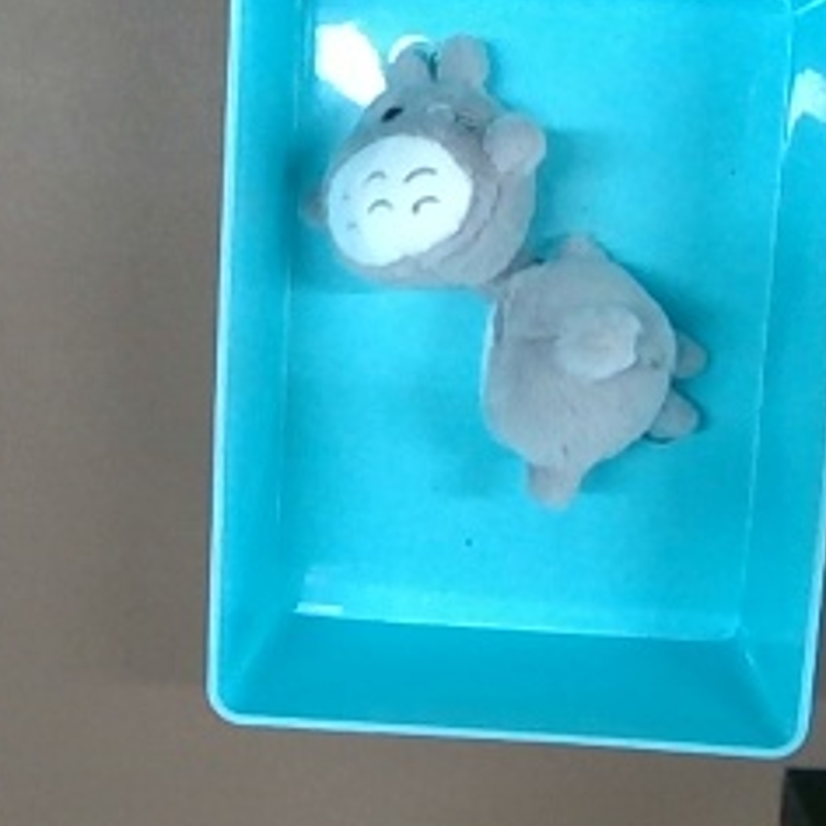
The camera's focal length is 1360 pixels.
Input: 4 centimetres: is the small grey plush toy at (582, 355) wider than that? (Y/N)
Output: Y
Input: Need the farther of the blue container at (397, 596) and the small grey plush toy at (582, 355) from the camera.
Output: blue container
